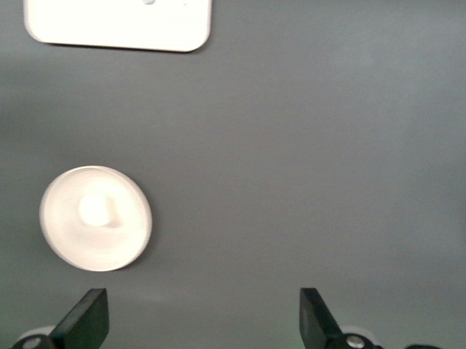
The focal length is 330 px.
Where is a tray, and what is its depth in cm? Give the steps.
Location: (116, 14)
Edge pixels: (24, 16), (211, 16)
Apparent size = 211 - 24 = 187 px
Actual size: about 31.6 cm
Distance from the camera = focal length * actual size / apparent size = 330 * 31.6 / 187 = 55.8 cm
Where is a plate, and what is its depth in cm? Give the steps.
Location: (62, 234)
Edge pixels: (39, 218), (151, 218)
Apparent size = 151 - 39 = 112 px
Actual size: about 20.6 cm
Distance from the camera = focal length * actual size / apparent size = 330 * 20.6 / 112 = 60.7 cm
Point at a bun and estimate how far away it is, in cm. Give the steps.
Location: (96, 208)
Edge pixels: (40, 218), (150, 218)
Apparent size = 150 - 40 = 110 px
Actual size: about 20.2 cm
Distance from the camera = focal length * actual size / apparent size = 330 * 20.2 / 110 = 60.6 cm
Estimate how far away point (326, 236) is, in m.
0.60
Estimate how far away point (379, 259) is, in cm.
60.4
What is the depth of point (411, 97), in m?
0.55
